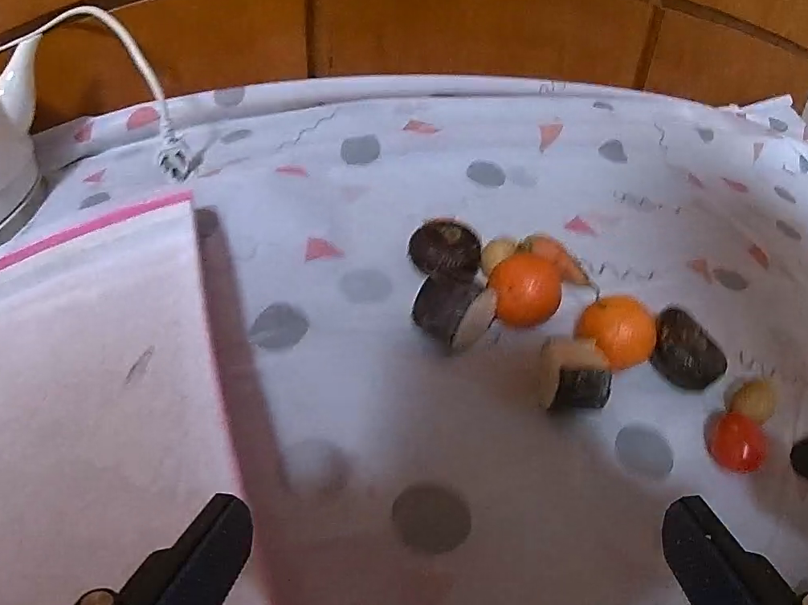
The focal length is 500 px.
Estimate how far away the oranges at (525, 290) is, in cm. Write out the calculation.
Real size ~ 4.2 cm
Opposite edges: (525, 248), (525, 328)
Apparent size = 328 - 248 = 80 px
Distance from the camera = focal length * real size / apparent size = 500 * 4.2 / 80 = 26.2 cm
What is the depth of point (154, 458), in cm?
18.0
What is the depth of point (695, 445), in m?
0.22
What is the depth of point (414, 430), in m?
0.21
